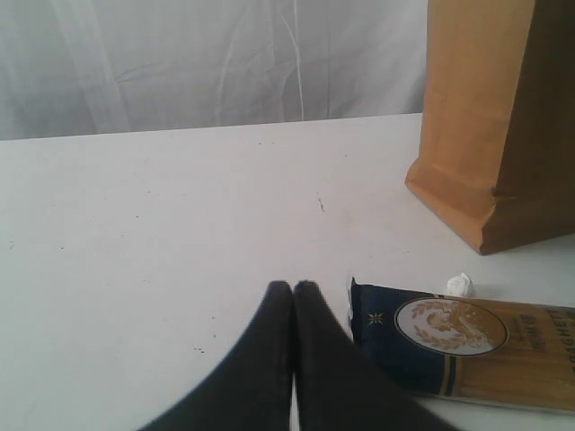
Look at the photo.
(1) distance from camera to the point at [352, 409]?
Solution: 63 mm.
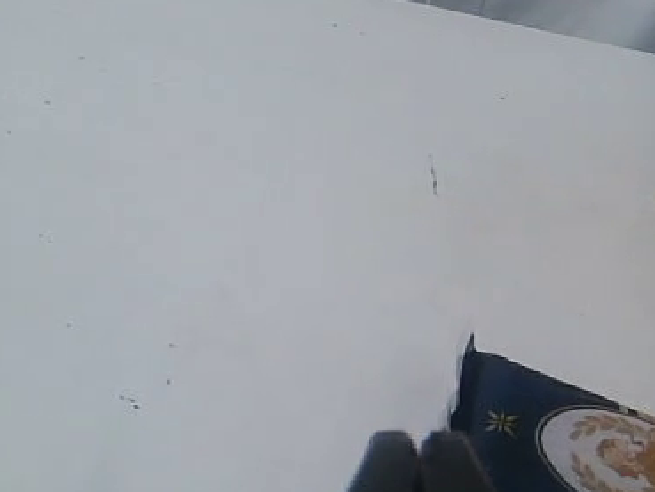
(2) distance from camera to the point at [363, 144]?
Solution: 503 mm.
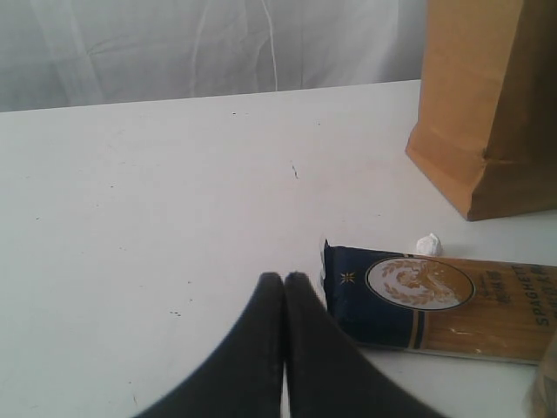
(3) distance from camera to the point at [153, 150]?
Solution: 562 mm.
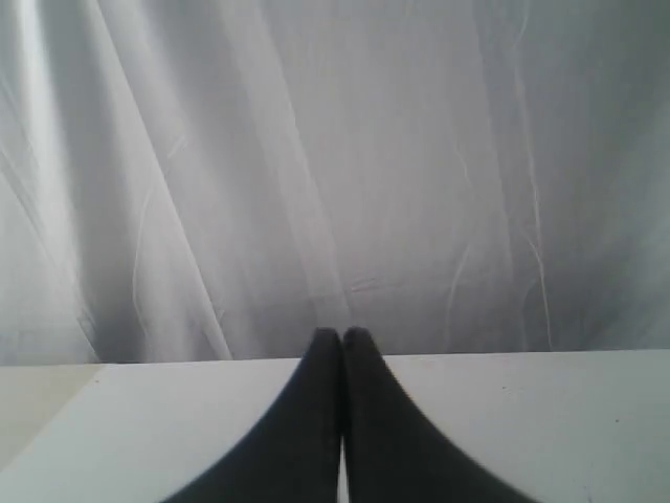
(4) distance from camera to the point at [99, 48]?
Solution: 766 mm.
